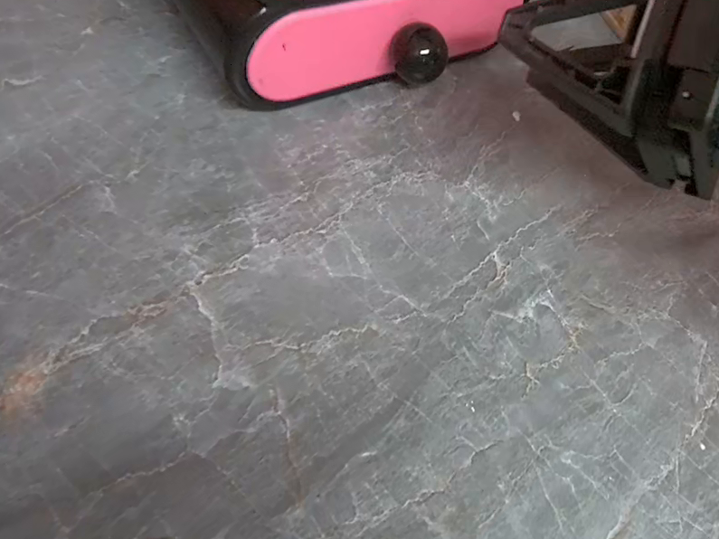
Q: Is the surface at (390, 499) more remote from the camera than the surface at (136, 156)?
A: No
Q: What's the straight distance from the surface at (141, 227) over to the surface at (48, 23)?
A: 0.126 m
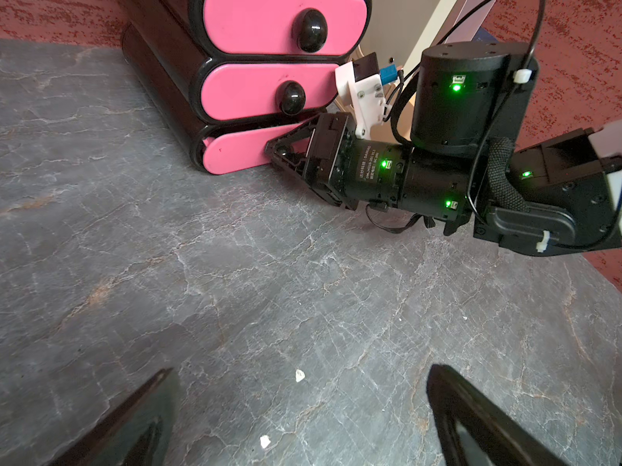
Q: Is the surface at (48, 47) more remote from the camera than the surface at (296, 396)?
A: Yes
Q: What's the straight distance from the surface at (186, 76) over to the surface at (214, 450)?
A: 0.266 m
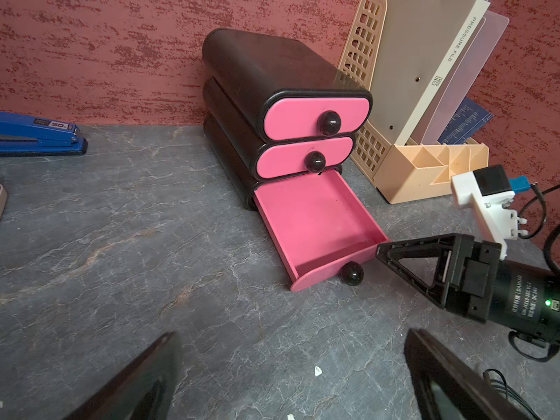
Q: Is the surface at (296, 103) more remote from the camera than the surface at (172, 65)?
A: No
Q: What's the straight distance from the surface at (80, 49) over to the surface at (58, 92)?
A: 0.083 m
